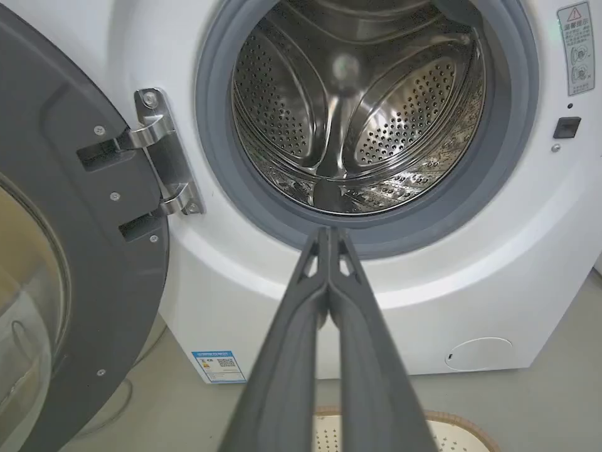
- Is the spot at (560,200) more in the foreground than the spot at (249,266)? (Y/N)
- Y
- Is the spot at (173,372) more in the foreground than the spot at (143,95)? (Y/N)
- N
- Checking: how far is the spot at (131,196) from my camera right now? Spell it out.
- thirty centimetres
- How much distance lies between the spot at (170,87) and the spot at (143,95), point to point? Spell it out.
- three centimetres
- At what distance from the camera does the spot at (170,87) appear? Spell it out.
- thirty centimetres
- How long would a straight line from the spot at (249,266) to the spot at (173,372) be? Spell it out.
- forty centimetres
- depth from camera for the spot at (558,86)
Spell it out.
- twenty-six centimetres
- how far between the spot at (560,200) and the spot at (558,86)
Spell it out.
- thirteen centimetres
